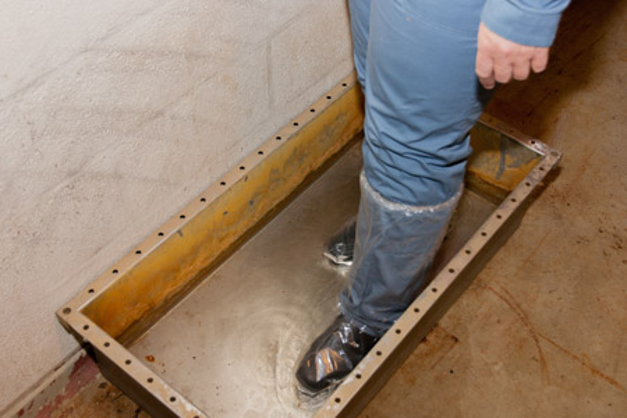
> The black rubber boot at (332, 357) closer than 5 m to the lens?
yes
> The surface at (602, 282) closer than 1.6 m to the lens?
no
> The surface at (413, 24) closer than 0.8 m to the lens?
no
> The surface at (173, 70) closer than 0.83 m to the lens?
no
